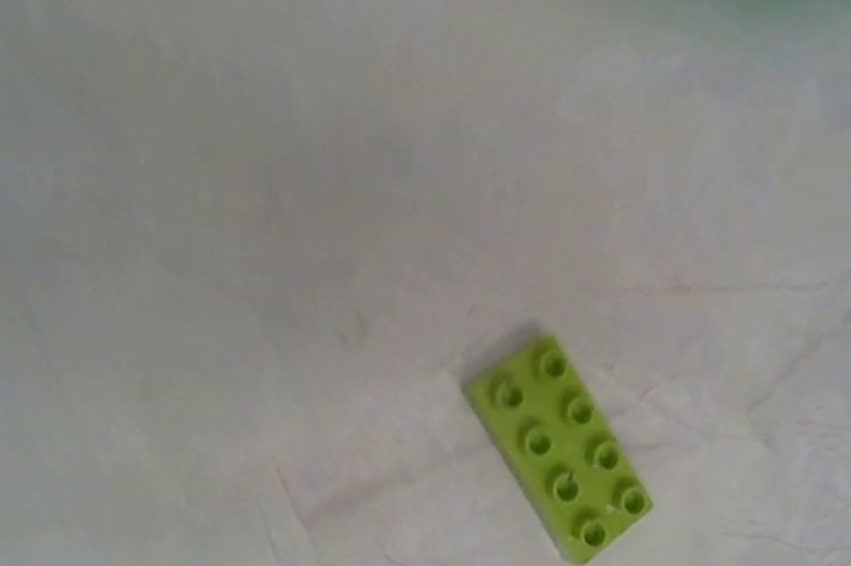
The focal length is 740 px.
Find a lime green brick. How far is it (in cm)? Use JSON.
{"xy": [552, 435], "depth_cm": 21.3}
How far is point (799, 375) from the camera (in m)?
0.26
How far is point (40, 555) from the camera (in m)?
0.18
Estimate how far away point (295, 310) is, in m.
0.20
